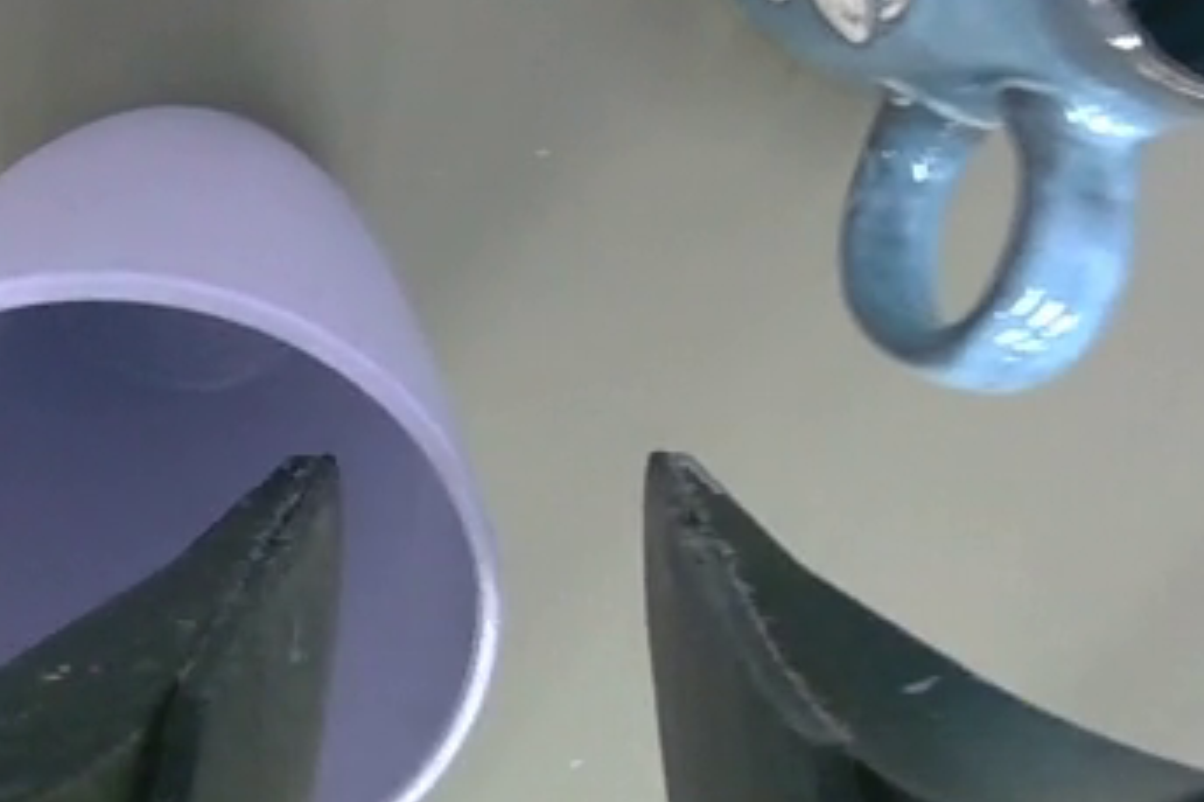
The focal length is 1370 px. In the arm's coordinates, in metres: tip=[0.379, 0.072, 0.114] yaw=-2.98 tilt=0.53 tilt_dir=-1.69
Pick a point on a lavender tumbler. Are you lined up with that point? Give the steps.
Lavender tumbler: at (96, 488)
Spot straight below the gripper: (409, 232)
Error right in the image ≈ -0.051 m
Error up in the image ≈ -0.027 m
Image right, in the arm's axes = (cos(yaw), sin(yaw)) = (cos(-2.98), sin(-2.98)) = (-0.987, -0.161)
Image up, in the arm's axes = (-sin(yaw), cos(yaw)) = (0.161, -0.987)
Move = error right × image right + error up × image up = -0.051 × (-0.987, -0.161) + (-0.027) × (0.161, -0.987) = (0.046, 0.035) m
Goal = tip + move = (0.379, 0.072) + (0.046, 0.035) = (0.425, 0.107) m
Length of the move = √(0.046² + 0.035²) = 0.058 m
Lined up (within 0.02 m)? 0.058 ≥ 0.02, so no
